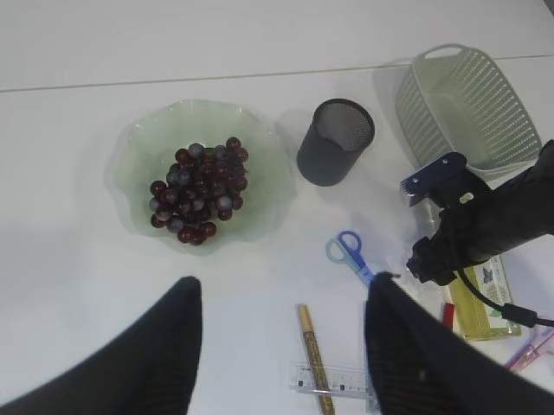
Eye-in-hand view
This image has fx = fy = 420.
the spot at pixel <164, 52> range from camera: 679mm
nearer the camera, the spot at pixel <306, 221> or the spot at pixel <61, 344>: the spot at pixel <61, 344>
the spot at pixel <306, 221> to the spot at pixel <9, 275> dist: 372mm
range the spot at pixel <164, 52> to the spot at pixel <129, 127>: 151mm
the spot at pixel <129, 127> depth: 610mm
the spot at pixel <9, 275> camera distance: 500mm
